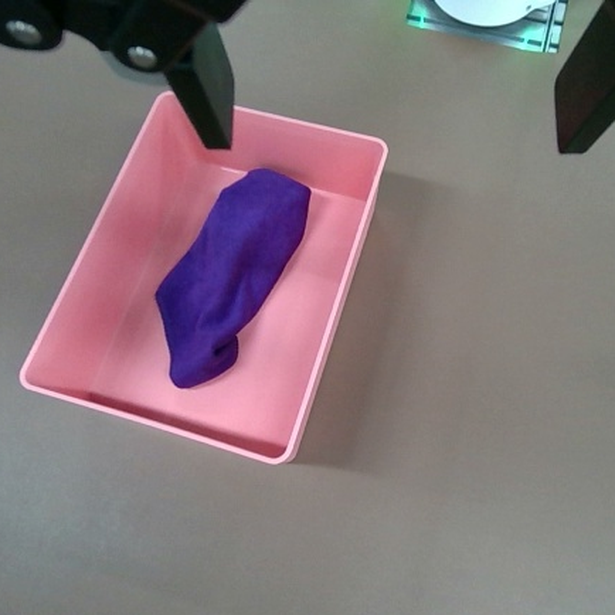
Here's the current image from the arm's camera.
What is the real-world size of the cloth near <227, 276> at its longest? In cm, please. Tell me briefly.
Probably 24.2 centimetres.
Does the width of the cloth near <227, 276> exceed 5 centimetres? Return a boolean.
True
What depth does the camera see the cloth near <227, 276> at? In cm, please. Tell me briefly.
About 56.1 centimetres.
